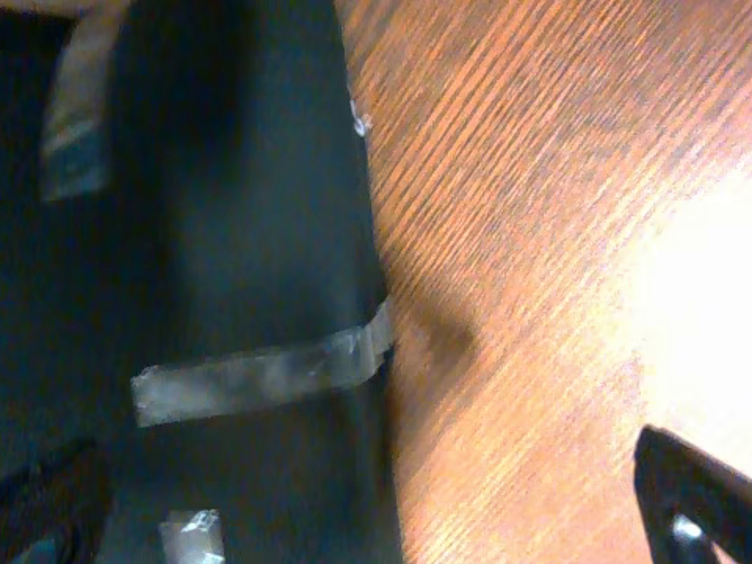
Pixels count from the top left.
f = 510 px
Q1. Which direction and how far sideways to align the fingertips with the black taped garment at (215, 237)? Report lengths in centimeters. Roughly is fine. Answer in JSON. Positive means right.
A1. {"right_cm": -4}

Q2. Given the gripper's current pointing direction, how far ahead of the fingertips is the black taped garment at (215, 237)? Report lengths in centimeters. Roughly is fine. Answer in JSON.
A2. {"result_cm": 6}

